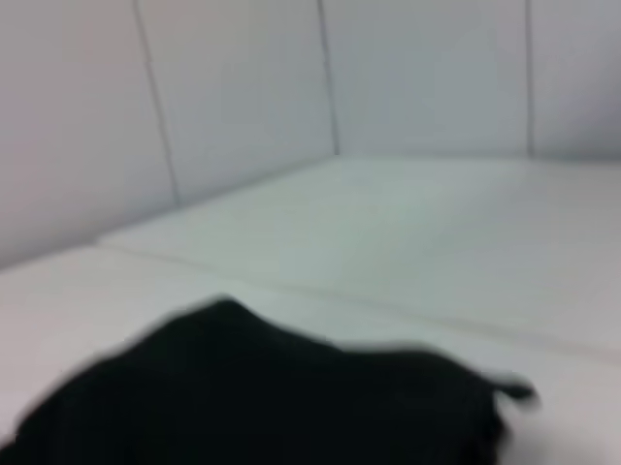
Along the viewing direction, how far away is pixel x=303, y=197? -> 0.955 metres
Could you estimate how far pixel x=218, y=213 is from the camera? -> 0.918 metres
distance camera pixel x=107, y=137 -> 0.877 metres
